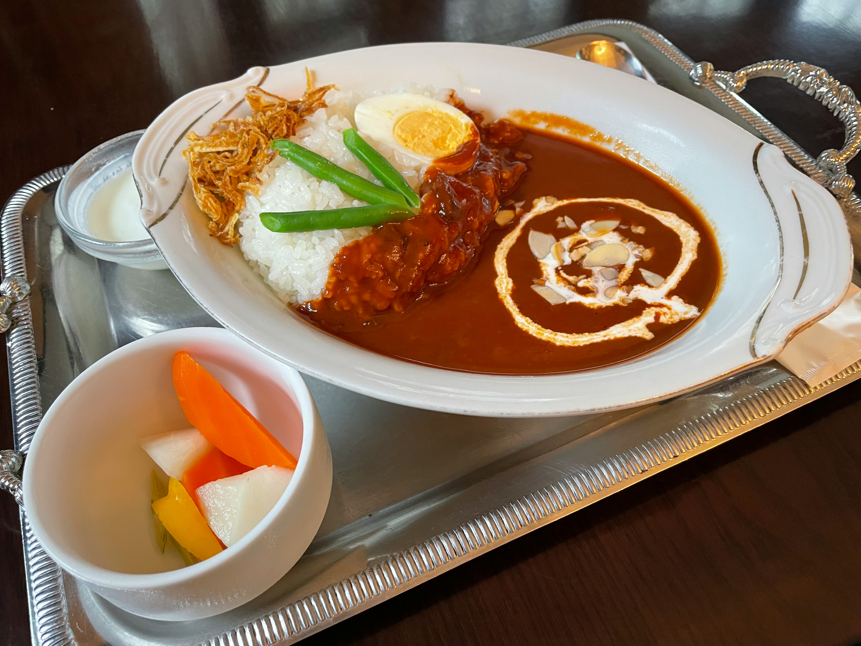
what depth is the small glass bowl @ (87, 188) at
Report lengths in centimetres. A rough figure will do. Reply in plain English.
From where the picture was taken, the small glass bowl @ (87, 188) is about 35 cm away.
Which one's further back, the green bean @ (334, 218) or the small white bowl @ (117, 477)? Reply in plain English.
Between the small white bowl @ (117, 477) and the green bean @ (334, 218), the one that lies farther from the camera is the green bean.
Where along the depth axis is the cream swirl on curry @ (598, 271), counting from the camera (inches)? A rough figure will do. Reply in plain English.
The cream swirl on curry @ (598, 271) sits 12 in from the camera.
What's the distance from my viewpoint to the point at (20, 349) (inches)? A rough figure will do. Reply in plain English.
The camera is separated from the point at (20, 349) by 12 in.
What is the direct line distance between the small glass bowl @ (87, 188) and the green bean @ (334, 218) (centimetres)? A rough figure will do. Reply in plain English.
The actual distance between the small glass bowl @ (87, 188) and the green bean @ (334, 218) is close to 13 cm.
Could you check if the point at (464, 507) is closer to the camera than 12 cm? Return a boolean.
False
